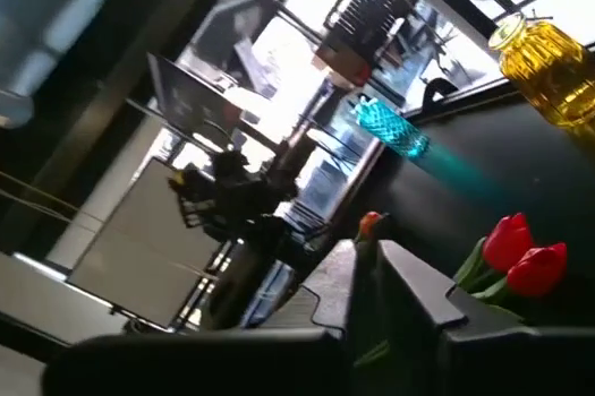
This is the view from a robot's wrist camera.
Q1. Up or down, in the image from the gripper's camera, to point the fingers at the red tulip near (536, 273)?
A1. Down.

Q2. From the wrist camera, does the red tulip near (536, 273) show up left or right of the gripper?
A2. Right.

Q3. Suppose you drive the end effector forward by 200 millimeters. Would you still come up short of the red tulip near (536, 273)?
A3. No.

